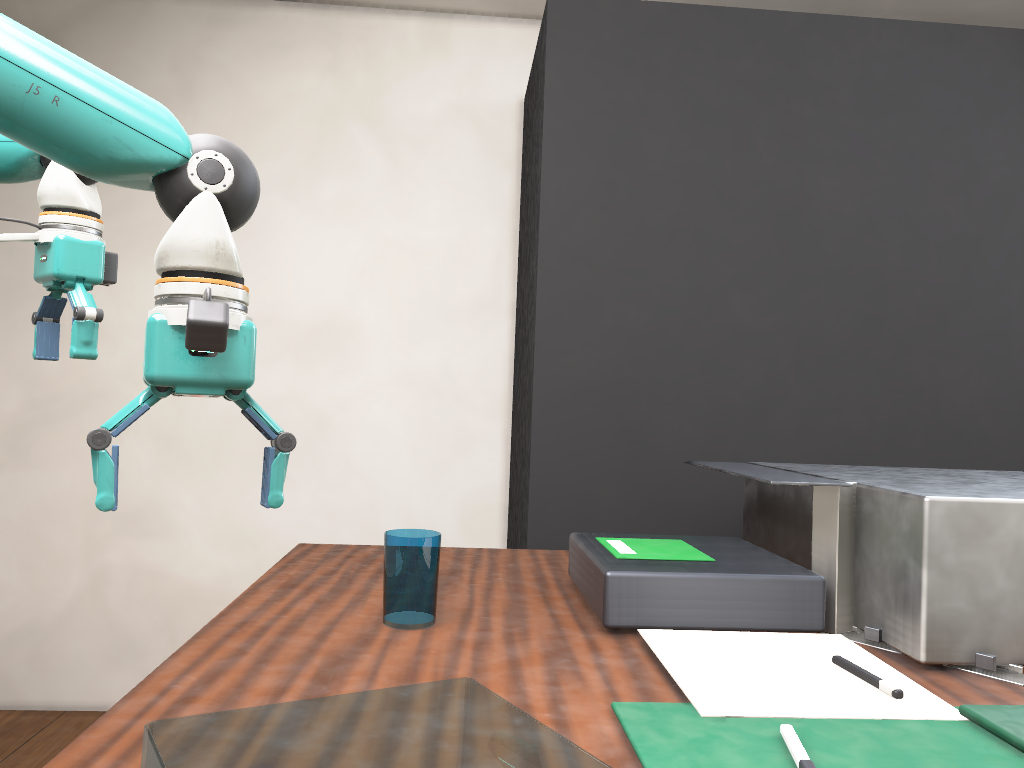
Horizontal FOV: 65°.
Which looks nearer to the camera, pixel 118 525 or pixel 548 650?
pixel 548 650

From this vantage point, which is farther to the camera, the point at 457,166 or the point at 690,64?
the point at 457,166

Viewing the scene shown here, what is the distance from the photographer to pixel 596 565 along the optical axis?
1408 mm

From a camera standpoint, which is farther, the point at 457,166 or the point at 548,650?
the point at 457,166

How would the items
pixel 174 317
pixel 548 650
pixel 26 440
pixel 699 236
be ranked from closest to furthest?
1. pixel 174 317
2. pixel 548 650
3. pixel 699 236
4. pixel 26 440

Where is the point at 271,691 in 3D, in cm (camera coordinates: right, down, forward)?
(-30.2, 38.6, 100.8)

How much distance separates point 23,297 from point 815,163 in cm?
264.3

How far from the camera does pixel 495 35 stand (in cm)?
296.0

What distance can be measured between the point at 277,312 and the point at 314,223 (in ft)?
1.140

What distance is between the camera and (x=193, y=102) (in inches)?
113.19

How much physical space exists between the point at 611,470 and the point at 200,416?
5.029 feet

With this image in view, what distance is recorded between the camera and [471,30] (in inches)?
116.29

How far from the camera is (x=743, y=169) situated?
2.228 meters

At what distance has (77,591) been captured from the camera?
110.21 inches

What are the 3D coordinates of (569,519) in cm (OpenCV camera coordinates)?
(15.5, 36.6, 216.6)

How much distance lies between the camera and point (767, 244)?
7.305 feet

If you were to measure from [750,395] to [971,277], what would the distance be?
72.3 centimetres

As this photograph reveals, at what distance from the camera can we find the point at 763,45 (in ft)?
7.355

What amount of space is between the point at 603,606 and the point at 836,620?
404 millimetres

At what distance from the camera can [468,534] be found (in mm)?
2901

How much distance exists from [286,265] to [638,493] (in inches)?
60.29

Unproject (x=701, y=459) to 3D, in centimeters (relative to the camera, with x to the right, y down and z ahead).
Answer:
(51.9, 20.7, 219.6)

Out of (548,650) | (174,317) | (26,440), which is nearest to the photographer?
(174,317)
